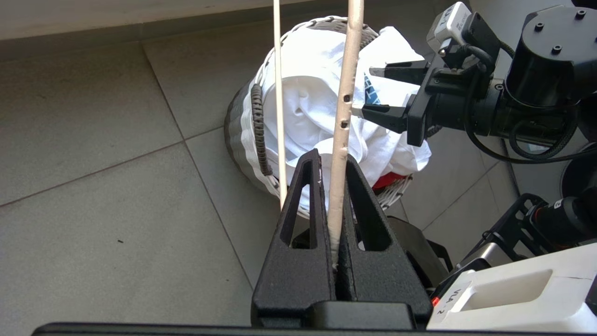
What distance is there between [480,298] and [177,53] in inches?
30.20

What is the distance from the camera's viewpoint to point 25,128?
54.4cm

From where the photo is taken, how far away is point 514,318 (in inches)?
13.30

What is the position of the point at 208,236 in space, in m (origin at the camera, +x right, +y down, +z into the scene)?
(-0.211, 0.151, 0.703)

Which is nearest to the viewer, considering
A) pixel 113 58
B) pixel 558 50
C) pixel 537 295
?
pixel 558 50

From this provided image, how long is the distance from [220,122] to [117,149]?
0.754 feet

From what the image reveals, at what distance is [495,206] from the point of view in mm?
1399

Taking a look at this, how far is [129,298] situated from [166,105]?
1.351 ft

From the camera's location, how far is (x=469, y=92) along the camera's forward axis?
310 millimetres

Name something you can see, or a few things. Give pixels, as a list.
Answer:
- cream wire hanger (343, 102)

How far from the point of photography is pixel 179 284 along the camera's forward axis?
2.170 ft

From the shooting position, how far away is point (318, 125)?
0.43m

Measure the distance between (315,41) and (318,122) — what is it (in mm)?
111

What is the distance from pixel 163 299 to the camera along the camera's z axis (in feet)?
2.11

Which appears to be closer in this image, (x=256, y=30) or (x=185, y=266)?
(x=185, y=266)

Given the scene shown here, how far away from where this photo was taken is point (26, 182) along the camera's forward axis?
1.768 feet

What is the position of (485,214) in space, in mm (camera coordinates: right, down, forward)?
(832, 194, 1350)
